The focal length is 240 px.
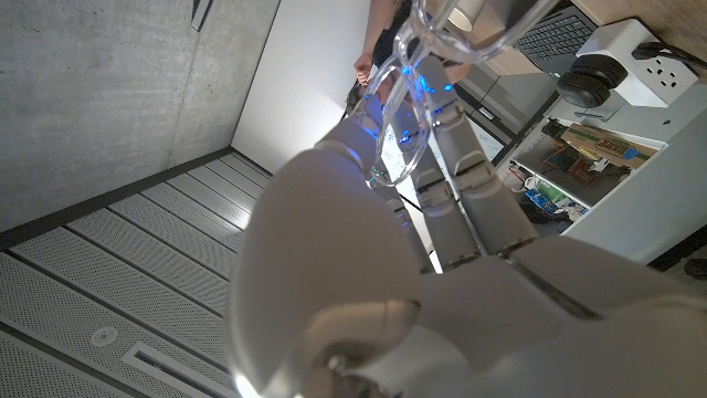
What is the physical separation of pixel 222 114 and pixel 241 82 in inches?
11.94

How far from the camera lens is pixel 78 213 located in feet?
4.15

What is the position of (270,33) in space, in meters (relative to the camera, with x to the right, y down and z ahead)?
(-0.718, -1.385, 2.080)

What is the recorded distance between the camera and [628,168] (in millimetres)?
1359

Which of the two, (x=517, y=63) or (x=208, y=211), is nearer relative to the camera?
(x=517, y=63)

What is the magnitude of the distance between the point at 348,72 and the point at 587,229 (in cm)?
191.3

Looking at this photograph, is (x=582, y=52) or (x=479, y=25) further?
(x=479, y=25)

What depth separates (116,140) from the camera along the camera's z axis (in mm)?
1327

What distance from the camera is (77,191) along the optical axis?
127.0cm

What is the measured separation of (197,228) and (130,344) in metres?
0.71

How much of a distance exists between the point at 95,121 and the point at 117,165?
31.8 cm

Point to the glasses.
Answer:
(400, 132)

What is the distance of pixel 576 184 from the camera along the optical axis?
1813 mm

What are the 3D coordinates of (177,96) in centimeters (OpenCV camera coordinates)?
(-112.7, -66.8, 155.7)

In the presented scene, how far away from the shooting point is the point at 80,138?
3.752 ft

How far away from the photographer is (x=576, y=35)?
0.50 metres

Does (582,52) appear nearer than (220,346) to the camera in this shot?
Yes

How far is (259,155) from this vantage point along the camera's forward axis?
8.289ft
